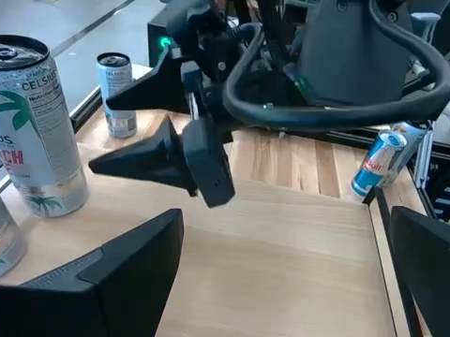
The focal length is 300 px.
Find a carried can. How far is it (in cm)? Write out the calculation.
Location: (390, 143)
Edge pixels: (355, 192), (397, 132)
Apparent size = sqrt((397 - 355)^2 + (192 - 132)^2) = 73 px
Physical size: about 14.2 cm
Distance = focal length * physical size / apparent size = 300 * 14.2 / 73 = 58.4 cm
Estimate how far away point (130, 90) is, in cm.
28.3
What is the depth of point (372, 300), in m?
0.294
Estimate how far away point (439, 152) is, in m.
0.764
